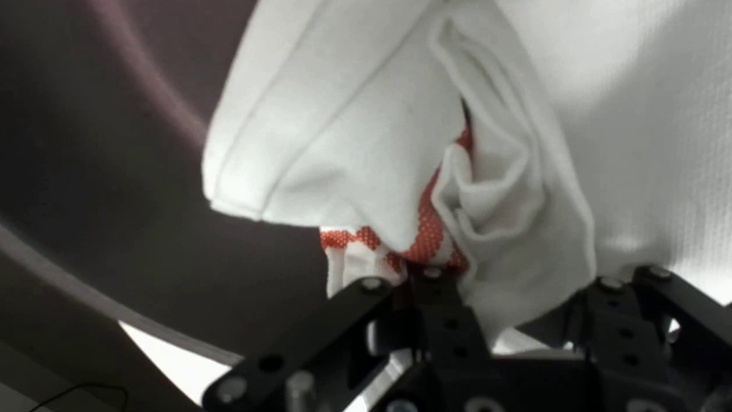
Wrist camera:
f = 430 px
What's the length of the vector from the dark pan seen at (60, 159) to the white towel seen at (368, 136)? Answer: about 96 mm
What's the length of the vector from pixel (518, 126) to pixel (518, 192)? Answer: about 19 mm
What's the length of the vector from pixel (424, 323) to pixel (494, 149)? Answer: about 57 mm
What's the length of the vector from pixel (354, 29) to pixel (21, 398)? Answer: about 2050 mm
